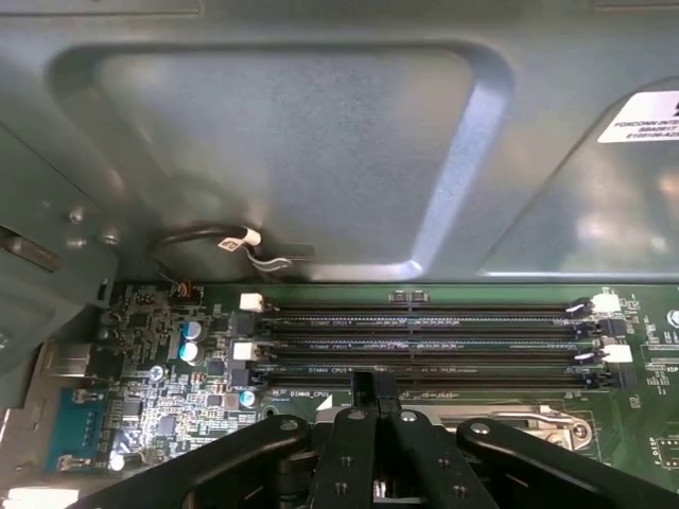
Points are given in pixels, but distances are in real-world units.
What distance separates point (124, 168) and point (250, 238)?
5.0 centimetres

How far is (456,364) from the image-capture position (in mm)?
177

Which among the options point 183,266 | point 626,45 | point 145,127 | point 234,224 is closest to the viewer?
point 626,45

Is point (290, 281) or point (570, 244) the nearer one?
point (570, 244)

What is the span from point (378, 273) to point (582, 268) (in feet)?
0.284

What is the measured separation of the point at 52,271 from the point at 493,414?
166 millimetres

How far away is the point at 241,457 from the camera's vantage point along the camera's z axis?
3.61 inches

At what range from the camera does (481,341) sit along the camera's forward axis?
0.591ft

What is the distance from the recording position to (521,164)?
0.346ft

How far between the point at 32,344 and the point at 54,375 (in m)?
0.033

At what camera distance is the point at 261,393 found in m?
0.176

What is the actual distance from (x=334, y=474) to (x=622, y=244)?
0.134 m

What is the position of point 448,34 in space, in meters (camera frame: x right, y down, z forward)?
(0.018, -0.038, 0.071)

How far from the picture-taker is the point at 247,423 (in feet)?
0.566

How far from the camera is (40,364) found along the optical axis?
15.5cm

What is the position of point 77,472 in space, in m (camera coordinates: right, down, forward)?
(-0.103, 0.083, 0.162)

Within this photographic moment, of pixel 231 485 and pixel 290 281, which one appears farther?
pixel 290 281

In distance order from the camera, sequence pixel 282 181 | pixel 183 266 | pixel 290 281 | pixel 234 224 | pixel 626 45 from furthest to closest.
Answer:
pixel 290 281, pixel 183 266, pixel 234 224, pixel 282 181, pixel 626 45

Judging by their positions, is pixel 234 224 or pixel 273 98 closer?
pixel 273 98

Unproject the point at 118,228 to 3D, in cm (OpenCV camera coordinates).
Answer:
(-7.5, -1.1, 14.1)

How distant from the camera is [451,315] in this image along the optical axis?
0.185m

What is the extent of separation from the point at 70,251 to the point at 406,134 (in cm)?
10.9

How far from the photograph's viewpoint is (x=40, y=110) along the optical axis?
0.088 metres
